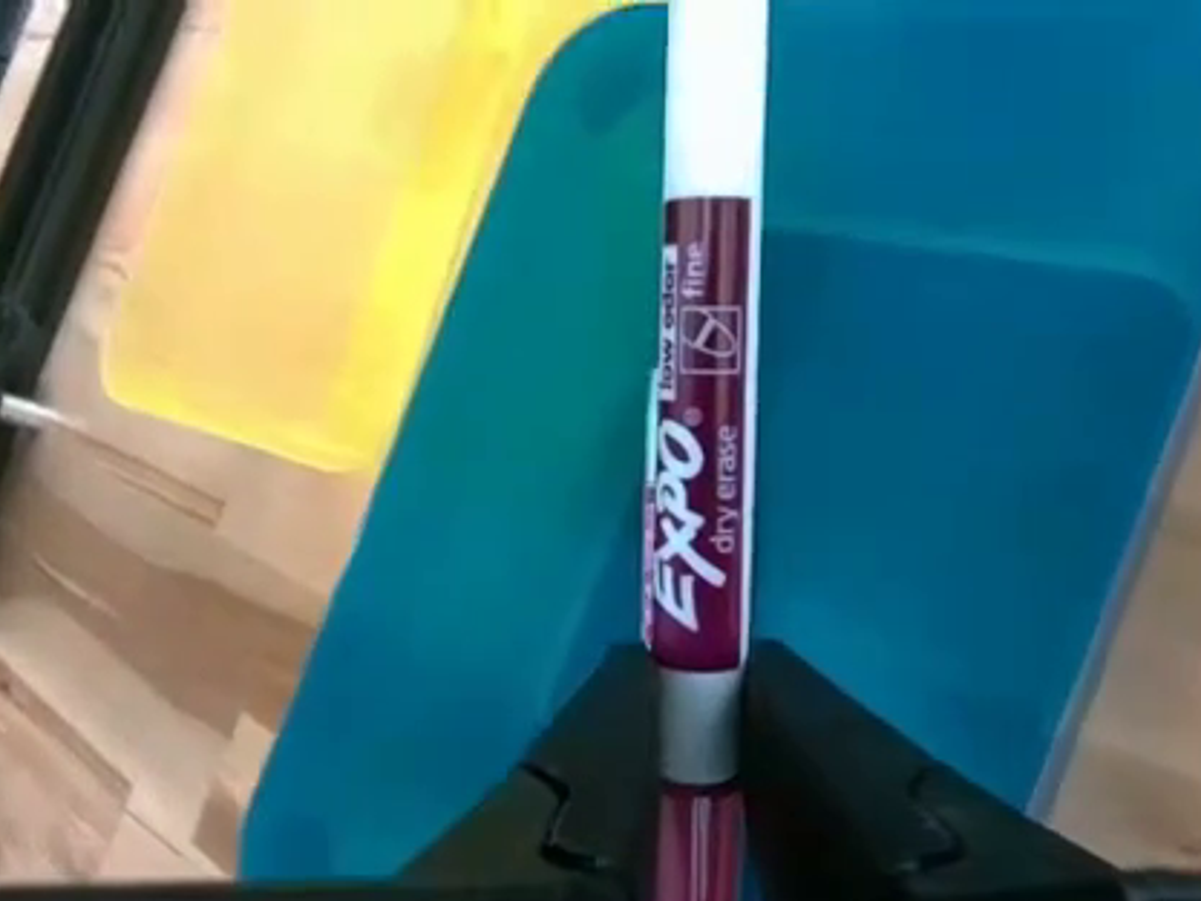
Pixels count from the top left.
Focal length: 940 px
Let's figure out how wide the maroon label near (x=698, y=387) is. A rough figure will do. Tell me briefly.
From the image, the width of the maroon label near (x=698, y=387) is estimated at 1 cm.
how big is the maroon label near (x=698, y=387) lengthwise
A rough figure will do. Tell me briefly.
Measured along its longest side, the maroon label near (x=698, y=387) is about 5 cm.
